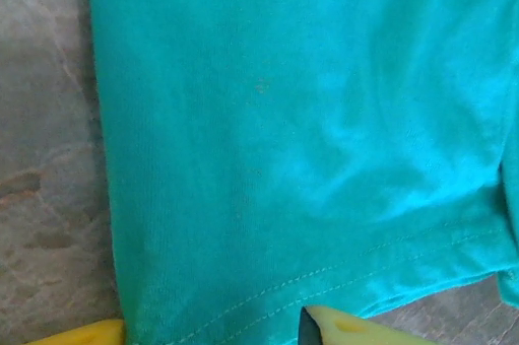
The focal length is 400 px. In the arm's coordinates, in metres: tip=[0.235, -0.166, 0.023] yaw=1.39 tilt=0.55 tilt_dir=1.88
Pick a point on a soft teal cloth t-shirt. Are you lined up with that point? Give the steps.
Soft teal cloth t-shirt: pixel (320, 97)
Going straight down, the gripper lands at: (201, 315)
Gap right in the image ≈ 0.038 m
Gap up in the image ≈ 0.053 m
Image right, in the arm's axes = (cos(yaw), sin(yaw)) = (cos(1.39), sin(1.39)) = (0.180, 0.984)
Image up, in the arm's axes = (-sin(yaw), cos(yaw)) = (-0.984, 0.180)
Move = gap right × image right + gap up × image up = 0.038 × (0.180, 0.984) + 0.053 × (-0.984, 0.180) = (-0.045, 0.047) m
Goal = tip + move = (0.235, -0.166) + (-0.045, 0.047) = (0.190, -0.119) m
Distance to move = √((-0.045)² + 0.047²) = 0.065 m
Lined up (within 0.02 m)? 0.065 ≥ 0.02, so no
